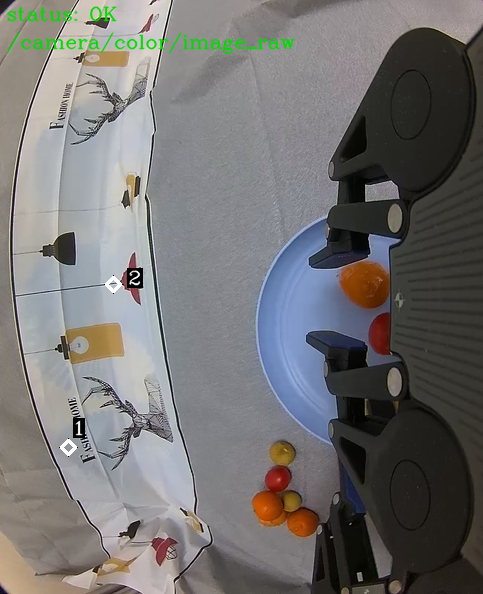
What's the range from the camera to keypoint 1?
Close to 37.5 centimetres.
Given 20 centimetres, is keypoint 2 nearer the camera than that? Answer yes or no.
no
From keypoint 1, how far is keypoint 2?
Around 31.3 centimetres.
